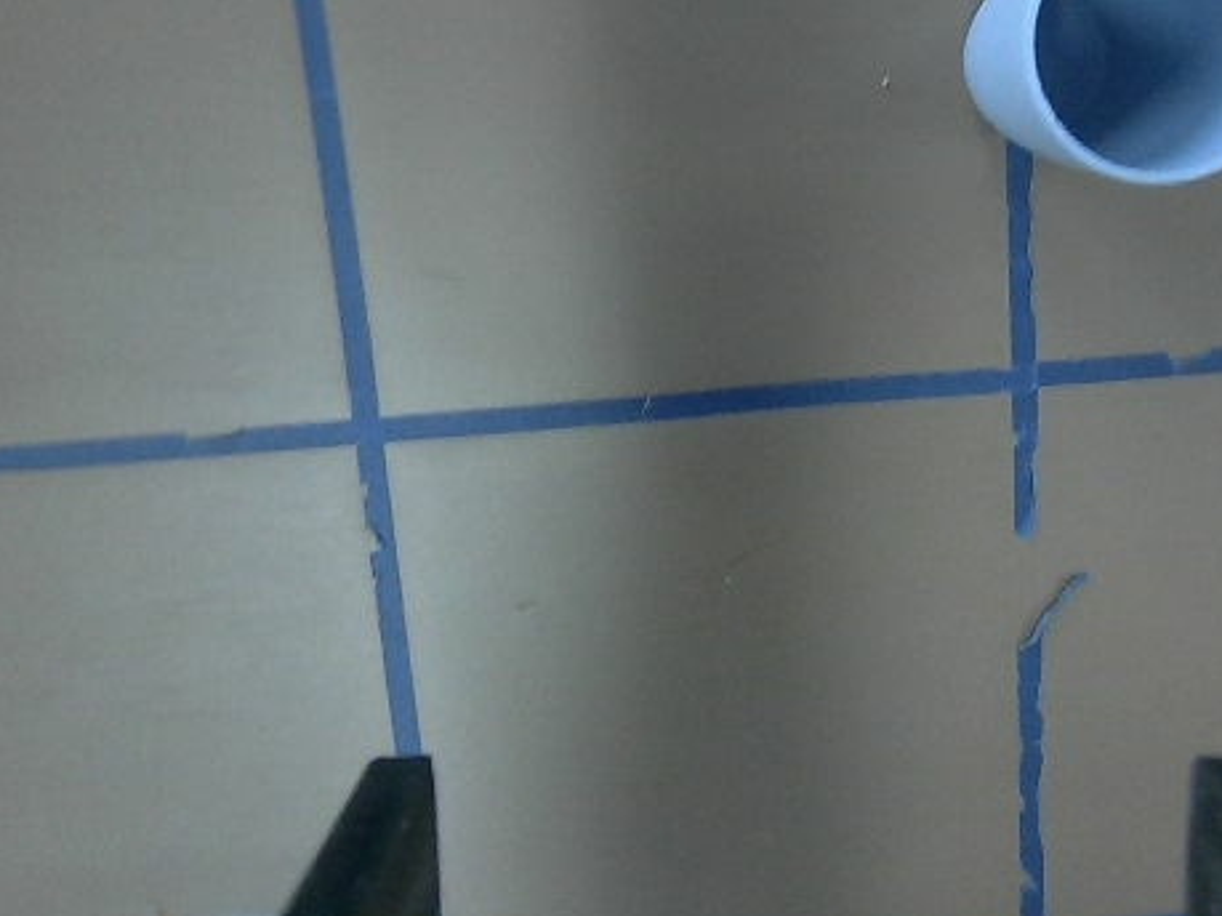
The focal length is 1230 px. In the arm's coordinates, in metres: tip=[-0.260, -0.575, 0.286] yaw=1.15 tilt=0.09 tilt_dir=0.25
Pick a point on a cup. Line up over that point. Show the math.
Cup: pixel (1135, 51)
Spot straight below the gripper: (694, 354)
Error right in the picture: about 0.155 m
Error up in the picture: about 0.108 m
Picture right, in the arm's axes = (cos(yaw), sin(yaw)) = (cos(1.15), sin(1.15)) = (0.408, 0.913)
Picture up, in the arm's axes = (-sin(yaw), cos(yaw)) = (-0.913, 0.408)
Move = error right * picture right + error up * picture up = 0.155 * (0.408, 0.913) + 0.108 * (-0.913, 0.408) = (-0.035, 0.186) m
Target = tip + move = (-0.260, -0.575) + (-0.035, 0.186) = (-0.295, -0.389) m
Distance to move = sqrt((-0.035)^2 + 0.186^2) = 0.189 m
Lined up already (within 0.02 m)? 0.189 >= 0.02, so no
